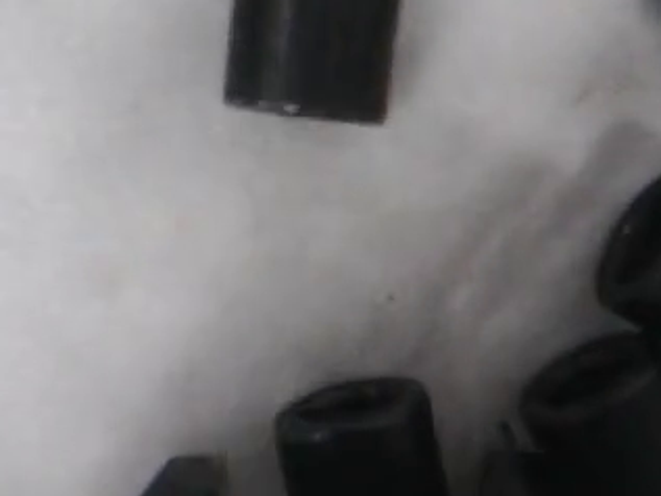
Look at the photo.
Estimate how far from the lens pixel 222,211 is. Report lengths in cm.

Approximately 12.3 cm.

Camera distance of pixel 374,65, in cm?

Approximately 10.9 cm.

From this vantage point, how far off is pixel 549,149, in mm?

Approximately 126 mm.

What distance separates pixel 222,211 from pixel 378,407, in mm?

Approximately 30 mm.

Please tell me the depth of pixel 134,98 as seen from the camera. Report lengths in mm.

Approximately 120 mm.

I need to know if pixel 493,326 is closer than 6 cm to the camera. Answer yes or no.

No.

